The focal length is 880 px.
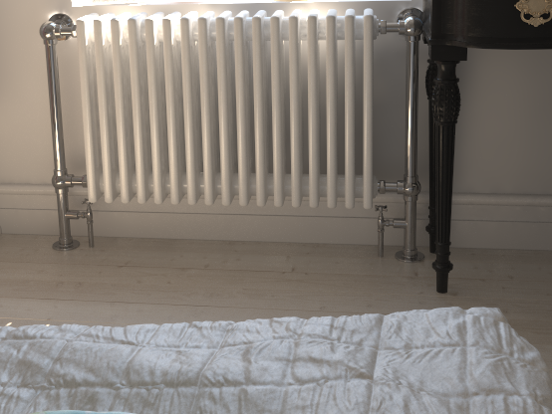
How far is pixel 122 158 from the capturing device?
2.40m

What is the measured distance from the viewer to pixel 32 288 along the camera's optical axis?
7.55 ft

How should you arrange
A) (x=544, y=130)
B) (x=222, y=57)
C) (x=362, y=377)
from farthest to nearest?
(x=544, y=130), (x=222, y=57), (x=362, y=377)

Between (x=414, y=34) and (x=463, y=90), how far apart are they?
25 cm

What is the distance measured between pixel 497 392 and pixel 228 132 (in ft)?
5.37

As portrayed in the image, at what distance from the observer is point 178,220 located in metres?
2.60

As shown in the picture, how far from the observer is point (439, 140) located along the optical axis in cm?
213

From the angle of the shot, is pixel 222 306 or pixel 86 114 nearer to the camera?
pixel 222 306

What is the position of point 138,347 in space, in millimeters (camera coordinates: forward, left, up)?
(917, 141, -144)

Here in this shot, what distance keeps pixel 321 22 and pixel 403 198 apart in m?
0.56

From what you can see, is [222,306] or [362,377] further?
[222,306]

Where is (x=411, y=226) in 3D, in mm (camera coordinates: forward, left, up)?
(2432, -363, -49)

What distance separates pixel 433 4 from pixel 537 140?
62cm

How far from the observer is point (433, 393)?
791 mm

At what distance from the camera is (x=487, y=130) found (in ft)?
7.98

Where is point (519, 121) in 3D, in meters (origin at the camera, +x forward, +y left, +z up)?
(2.42, -0.66, 0.23)

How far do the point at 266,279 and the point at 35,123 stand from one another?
33.1 inches

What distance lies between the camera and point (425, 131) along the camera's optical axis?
245cm

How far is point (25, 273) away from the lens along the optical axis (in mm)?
2394

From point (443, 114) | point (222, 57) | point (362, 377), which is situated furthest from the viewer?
point (222, 57)

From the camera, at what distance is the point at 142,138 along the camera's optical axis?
93.6 inches

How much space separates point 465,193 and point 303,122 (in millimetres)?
488

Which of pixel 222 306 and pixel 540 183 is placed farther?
pixel 540 183
